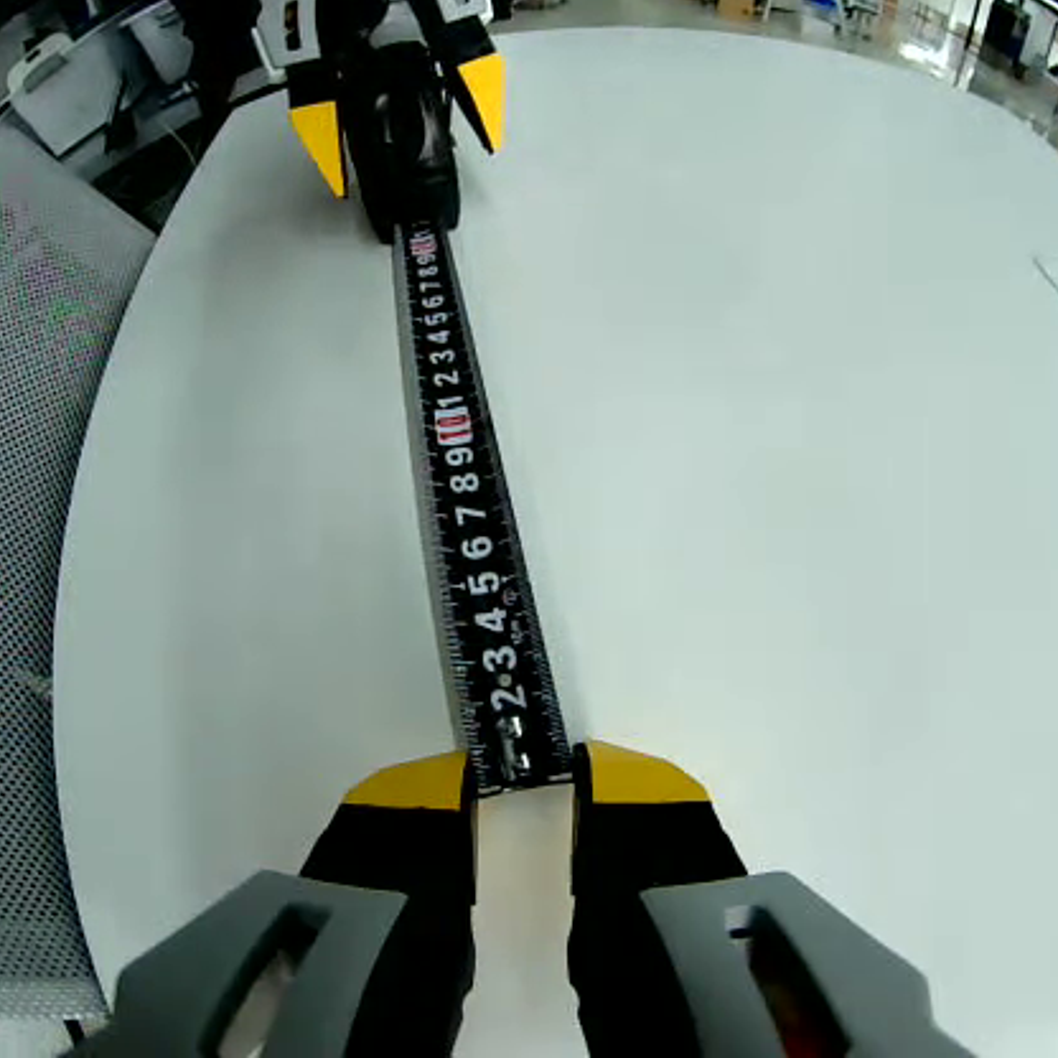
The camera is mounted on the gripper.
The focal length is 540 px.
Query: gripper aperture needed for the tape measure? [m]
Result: 0.024 m
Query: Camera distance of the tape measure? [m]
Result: 0.126 m
